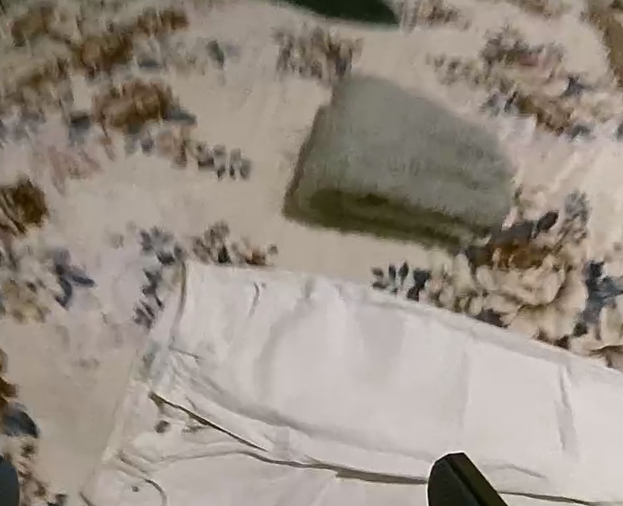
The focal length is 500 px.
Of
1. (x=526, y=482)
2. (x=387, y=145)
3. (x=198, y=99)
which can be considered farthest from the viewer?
(x=198, y=99)

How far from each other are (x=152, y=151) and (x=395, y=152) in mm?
387

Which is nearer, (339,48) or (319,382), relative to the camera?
(319,382)

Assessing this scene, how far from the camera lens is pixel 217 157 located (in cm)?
75.5

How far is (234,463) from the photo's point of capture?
529mm

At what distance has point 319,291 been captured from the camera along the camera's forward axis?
0.633 m

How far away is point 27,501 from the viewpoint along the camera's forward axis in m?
0.478

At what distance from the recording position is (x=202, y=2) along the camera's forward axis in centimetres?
104.4

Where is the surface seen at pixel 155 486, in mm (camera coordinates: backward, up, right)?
(-505, -271, -176)

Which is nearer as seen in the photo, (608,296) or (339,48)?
(608,296)

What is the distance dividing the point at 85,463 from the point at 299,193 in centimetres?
45.9

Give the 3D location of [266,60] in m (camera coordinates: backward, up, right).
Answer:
(-0.912, 0.377, -0.075)

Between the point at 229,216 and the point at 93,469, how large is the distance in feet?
1.276

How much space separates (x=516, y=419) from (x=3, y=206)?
0.827 meters

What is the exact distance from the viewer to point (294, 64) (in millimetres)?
908

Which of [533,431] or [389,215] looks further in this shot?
[389,215]

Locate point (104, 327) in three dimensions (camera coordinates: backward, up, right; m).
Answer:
(-0.597, -0.095, -0.269)

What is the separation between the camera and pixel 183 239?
0.669 meters

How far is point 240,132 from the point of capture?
2.591ft

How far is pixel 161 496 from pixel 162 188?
445mm

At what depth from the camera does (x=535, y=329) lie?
2.032 feet

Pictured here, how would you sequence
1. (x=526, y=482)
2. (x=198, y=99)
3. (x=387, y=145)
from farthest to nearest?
(x=198, y=99) > (x=387, y=145) > (x=526, y=482)

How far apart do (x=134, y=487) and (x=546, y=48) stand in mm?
1264
